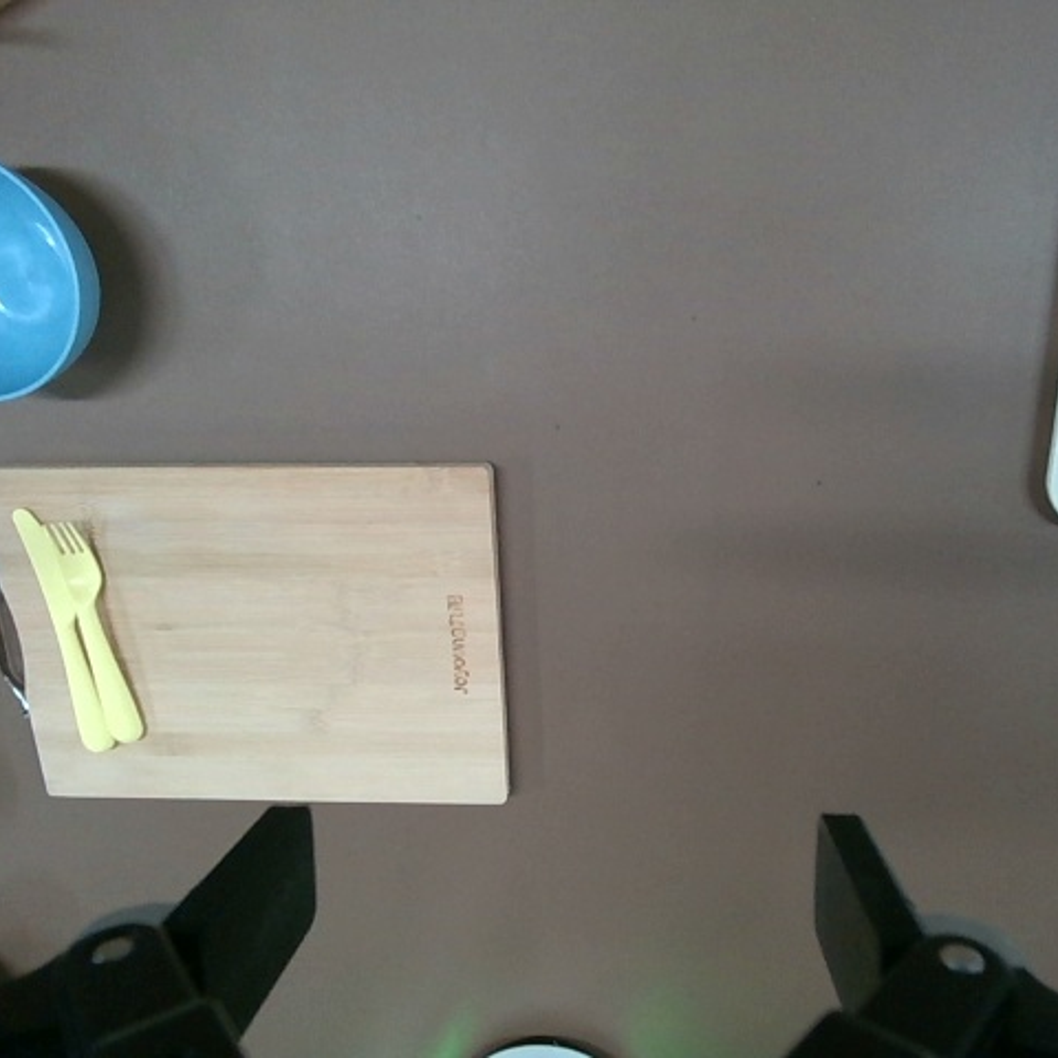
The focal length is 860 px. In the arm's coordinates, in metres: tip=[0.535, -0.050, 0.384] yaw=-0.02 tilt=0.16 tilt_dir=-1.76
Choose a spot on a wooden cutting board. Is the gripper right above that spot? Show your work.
Wooden cutting board: at (300, 616)
Going straight down, the gripper lands at: (619, 485)
Offset right in the picture ~ -0.209 m
Offset up in the picture ~ -0.083 m
Picture right, in the arm's axes = (cos(yaw), sin(yaw)) = (cos(-0.02), sin(-0.02)) = (1.000, -0.020)
Picture up, in the arm's axes = (-sin(yaw), cos(yaw)) = (0.020, 1.000)
Move = offset right * picture right + offset up * picture up = -0.209 * (1.000, -0.020) + (-0.083) * (0.020, 1.000) = (-0.211, -0.079) m
Target = tip + move = (0.535, -0.050) + (-0.211, -0.079) = (0.324, -0.129) m
Distance to move = sqrt((-0.211)**2 + (-0.079)**2) = 0.225 m
Lined up (within 0.02 m)? 0.225 >= 0.02, so no
